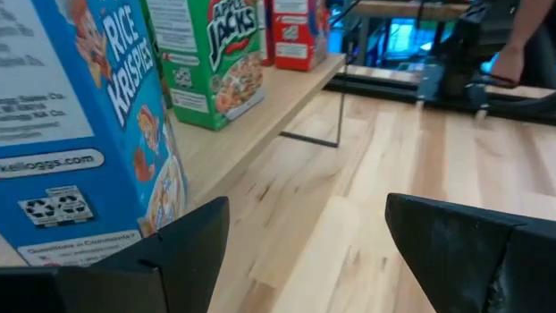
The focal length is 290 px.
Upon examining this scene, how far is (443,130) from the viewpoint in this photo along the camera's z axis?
504mm

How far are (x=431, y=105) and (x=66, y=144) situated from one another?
2.007ft

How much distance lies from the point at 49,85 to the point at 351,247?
297mm

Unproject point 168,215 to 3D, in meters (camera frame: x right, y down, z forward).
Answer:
(-0.051, 0.028, 0.136)

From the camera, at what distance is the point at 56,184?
100 millimetres

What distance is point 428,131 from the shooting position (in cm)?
50.4

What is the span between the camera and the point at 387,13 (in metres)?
1.626

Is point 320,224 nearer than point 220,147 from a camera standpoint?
No

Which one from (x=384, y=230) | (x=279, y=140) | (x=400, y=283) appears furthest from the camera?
(x=279, y=140)

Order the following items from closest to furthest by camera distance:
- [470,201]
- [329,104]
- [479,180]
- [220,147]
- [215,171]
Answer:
[215,171]
[220,147]
[470,201]
[479,180]
[329,104]

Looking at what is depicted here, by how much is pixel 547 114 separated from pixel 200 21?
0.626 meters

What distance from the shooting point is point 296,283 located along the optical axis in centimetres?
28.2

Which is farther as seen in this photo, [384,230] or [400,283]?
[384,230]

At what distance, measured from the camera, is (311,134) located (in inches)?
20.11

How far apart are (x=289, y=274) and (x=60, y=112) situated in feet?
0.831

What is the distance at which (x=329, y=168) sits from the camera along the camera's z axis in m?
0.429

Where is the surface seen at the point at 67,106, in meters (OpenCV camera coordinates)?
(-0.064, -0.015, 0.087)

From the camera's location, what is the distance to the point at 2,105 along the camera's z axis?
84mm

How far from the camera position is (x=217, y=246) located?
9.2 cm

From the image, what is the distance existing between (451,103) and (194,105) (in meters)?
0.513

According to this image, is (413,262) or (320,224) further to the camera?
(320,224)

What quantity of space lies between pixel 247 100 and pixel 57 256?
0.558 ft

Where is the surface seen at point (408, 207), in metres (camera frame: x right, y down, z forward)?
(0.040, 0.016, 0.089)
